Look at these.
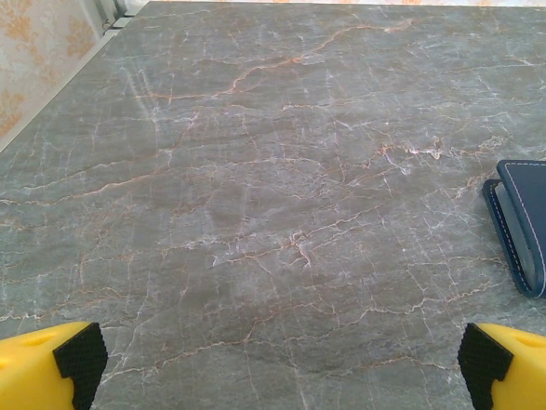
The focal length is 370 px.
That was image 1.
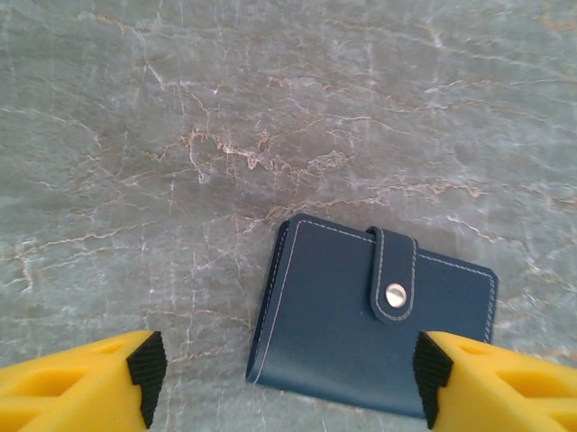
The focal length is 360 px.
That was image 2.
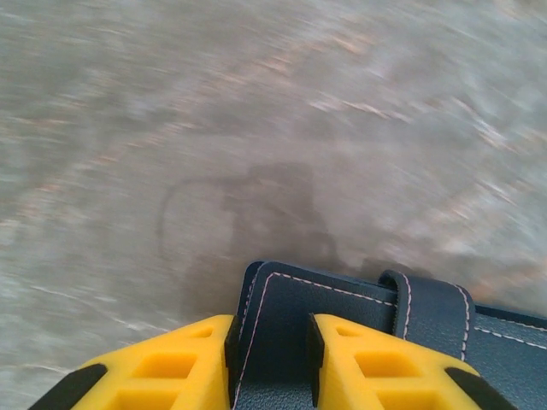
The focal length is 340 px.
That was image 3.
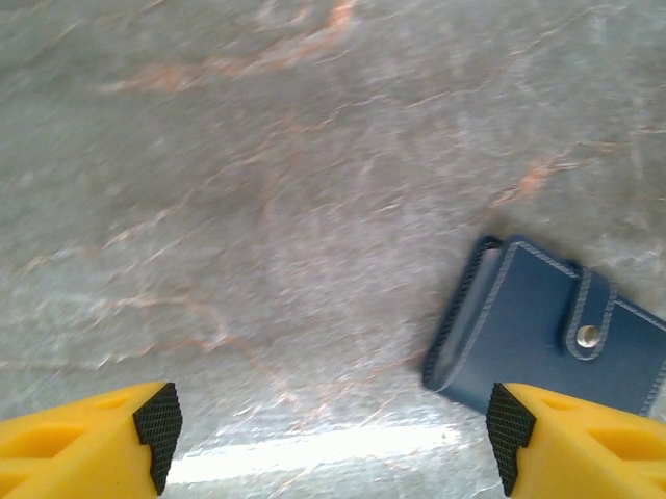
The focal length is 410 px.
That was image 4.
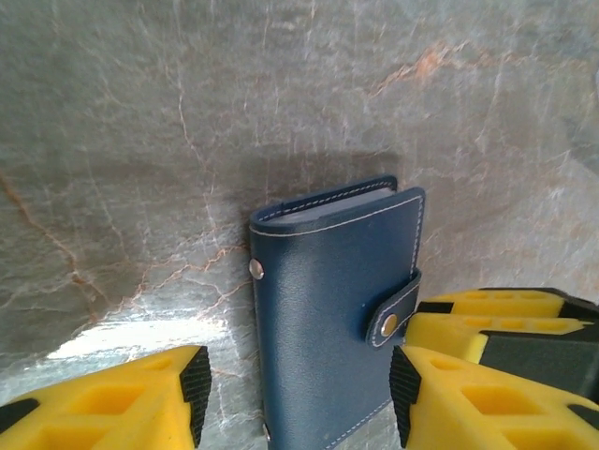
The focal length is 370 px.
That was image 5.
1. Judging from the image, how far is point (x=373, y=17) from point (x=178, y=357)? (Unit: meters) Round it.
0.12 m
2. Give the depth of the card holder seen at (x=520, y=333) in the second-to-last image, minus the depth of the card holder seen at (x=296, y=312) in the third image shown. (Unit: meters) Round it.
0.08 m
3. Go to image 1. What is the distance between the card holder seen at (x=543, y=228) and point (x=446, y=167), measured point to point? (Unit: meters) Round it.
0.07 m
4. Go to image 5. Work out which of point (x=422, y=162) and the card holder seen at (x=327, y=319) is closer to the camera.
The card holder seen at (x=327, y=319)
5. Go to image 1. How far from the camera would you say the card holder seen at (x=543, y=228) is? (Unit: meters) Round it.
0.17 m
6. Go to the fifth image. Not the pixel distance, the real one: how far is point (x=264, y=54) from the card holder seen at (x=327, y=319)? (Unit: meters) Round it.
0.09 m
